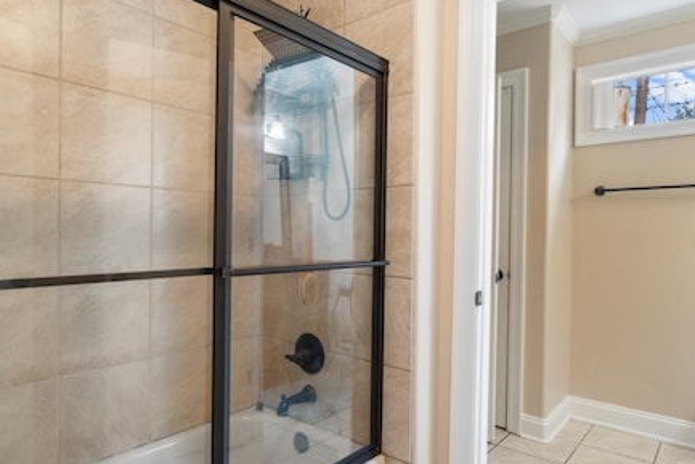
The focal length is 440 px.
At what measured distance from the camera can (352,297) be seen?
1.72m

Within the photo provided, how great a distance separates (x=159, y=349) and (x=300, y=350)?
59cm

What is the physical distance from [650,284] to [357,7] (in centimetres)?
225

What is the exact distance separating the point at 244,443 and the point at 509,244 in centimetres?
187

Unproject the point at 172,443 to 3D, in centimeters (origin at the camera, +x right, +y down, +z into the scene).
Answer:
(-72, 87, 173)

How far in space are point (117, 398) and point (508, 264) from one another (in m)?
2.14

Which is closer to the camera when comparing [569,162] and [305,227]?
[305,227]

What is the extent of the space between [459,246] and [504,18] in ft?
5.44

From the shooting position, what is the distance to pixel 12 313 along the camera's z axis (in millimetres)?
1403

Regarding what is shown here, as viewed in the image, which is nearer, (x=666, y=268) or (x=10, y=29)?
(x=10, y=29)

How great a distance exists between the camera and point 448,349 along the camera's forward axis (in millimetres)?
1707

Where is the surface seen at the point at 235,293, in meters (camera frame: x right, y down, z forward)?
(-0.38, 0.21, 1.44)

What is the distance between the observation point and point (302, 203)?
169cm

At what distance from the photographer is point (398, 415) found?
5.38 ft

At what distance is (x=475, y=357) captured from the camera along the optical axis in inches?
65.4

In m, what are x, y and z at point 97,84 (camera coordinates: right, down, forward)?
(-0.94, -0.55, 1.57)

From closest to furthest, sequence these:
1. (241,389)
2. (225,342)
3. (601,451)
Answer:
(225,342), (241,389), (601,451)

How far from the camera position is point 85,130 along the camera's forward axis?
5.12 feet

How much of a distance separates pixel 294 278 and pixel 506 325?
155 centimetres

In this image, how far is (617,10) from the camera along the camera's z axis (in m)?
2.55

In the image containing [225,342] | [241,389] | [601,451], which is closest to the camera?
[225,342]

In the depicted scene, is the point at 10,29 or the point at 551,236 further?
the point at 551,236

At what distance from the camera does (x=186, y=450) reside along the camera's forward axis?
1.70 meters
